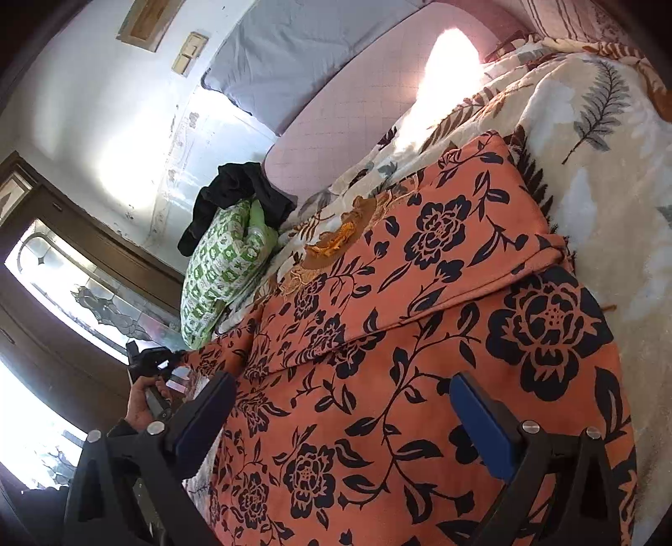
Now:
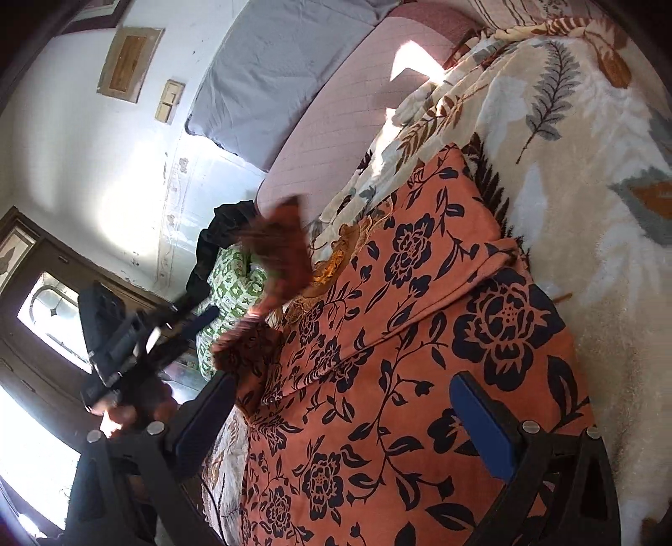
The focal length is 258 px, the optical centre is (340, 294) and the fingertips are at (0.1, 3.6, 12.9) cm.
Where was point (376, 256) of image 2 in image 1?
[395, 232]
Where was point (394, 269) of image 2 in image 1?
[417, 249]
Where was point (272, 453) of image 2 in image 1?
[250, 434]
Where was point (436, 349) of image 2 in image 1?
[465, 343]
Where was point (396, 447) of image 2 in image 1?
[407, 451]
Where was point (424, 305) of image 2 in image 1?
[455, 292]
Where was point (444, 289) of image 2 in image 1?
[481, 278]
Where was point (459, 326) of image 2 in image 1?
[495, 322]
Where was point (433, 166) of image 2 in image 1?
[473, 148]
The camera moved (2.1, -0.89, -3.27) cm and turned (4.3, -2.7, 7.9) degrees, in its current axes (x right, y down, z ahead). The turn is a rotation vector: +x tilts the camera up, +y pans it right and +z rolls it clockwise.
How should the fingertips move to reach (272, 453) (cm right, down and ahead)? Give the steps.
Same point in image 1: (250, 434)
Lens distortion: too large to triangulate
Estimated depth ~ 29.4 cm
Right of the camera ~ -9.3 cm
Down from the camera ~ 21.5 cm
Offset = (right, down, depth) - fingertips = (-9.3, 21.5, 29.4) - (0.1, 3.6, 12.9) = (-9.4, 17.9, 16.5) cm
Would the fingertips close on that exact spot? no
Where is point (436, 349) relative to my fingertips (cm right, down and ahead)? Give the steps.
Same point in image 1: (465, 343)
Lens distortion: too large to triangulate
Estimated depth ~ 17.3 cm
Right of the camera ~ 6.8 cm
Down from the camera ~ 3.9 cm
Offset = (right, down, depth) - fingertips = (6.8, 3.9, 17.3) - (0.1, 3.6, 12.9) = (6.7, 0.3, 4.4) cm
Would the fingertips close on that exact spot? no
